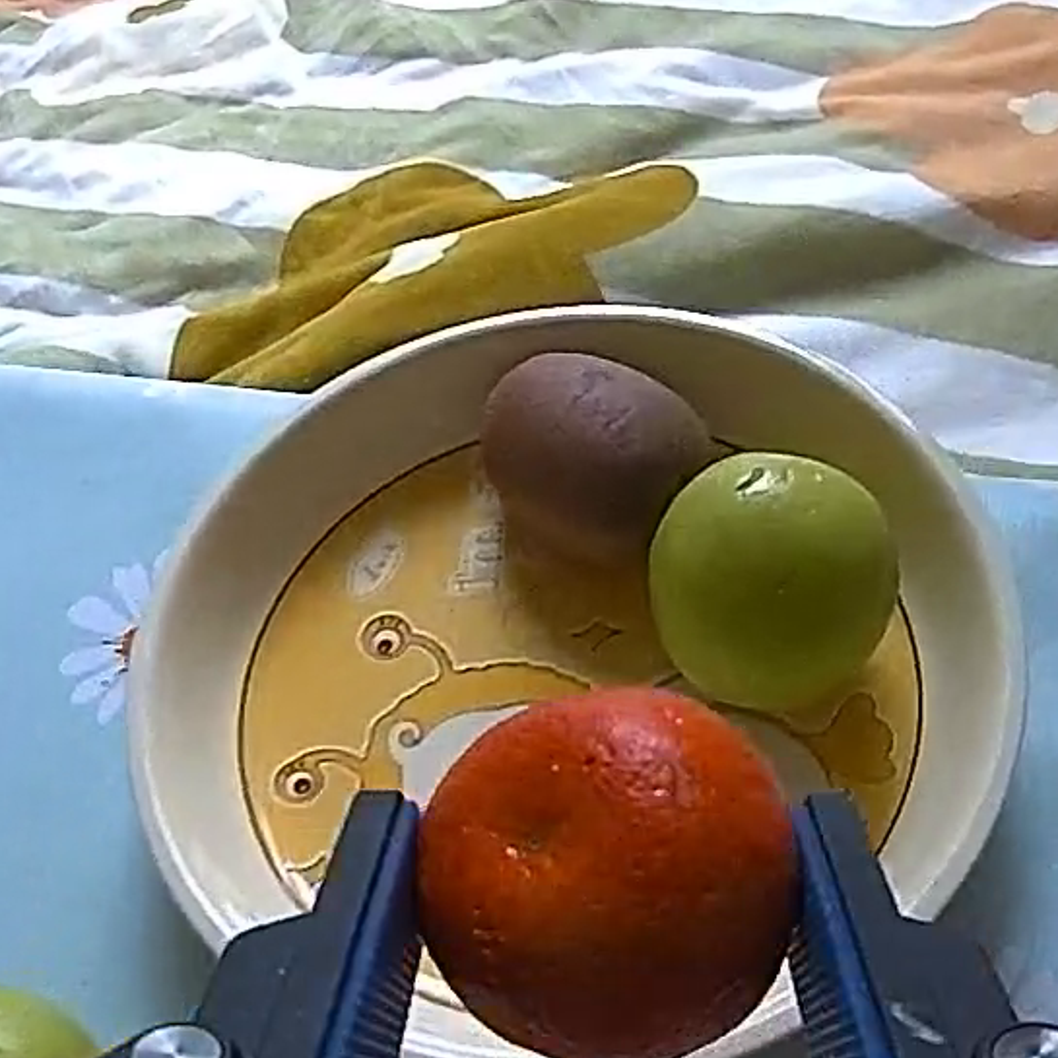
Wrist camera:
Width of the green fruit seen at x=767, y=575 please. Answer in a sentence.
The green fruit seen at x=767, y=575 is approximately 5.3 centimetres in width.

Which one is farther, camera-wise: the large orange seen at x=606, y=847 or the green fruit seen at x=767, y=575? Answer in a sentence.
Of the large orange seen at x=606, y=847 and the green fruit seen at x=767, y=575, the more remote from the camera is the green fruit.

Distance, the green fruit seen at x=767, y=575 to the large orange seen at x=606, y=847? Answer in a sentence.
The distance separating the green fruit seen at x=767, y=575 and the large orange seen at x=606, y=847 is roughly 14.7 centimetres.

